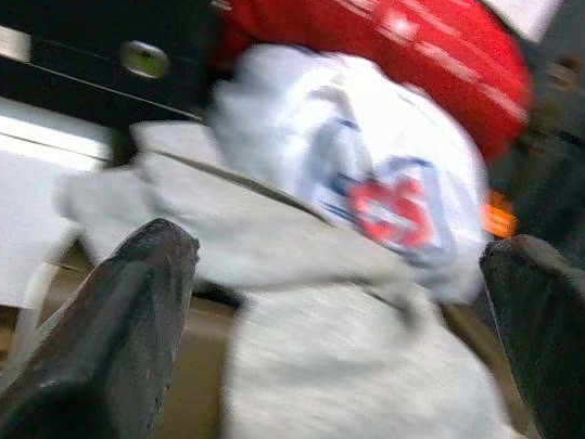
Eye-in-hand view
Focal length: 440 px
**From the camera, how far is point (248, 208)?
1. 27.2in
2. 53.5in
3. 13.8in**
3. 13.8in

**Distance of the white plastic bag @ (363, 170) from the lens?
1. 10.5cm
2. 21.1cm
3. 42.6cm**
3. 42.6cm

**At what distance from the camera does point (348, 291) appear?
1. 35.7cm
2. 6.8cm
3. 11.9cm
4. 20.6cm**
1. 35.7cm

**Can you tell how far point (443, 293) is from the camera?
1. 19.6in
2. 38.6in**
1. 19.6in

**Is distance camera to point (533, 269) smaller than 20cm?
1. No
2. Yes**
2. Yes

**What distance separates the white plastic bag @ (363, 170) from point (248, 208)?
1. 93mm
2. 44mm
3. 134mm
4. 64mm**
3. 134mm

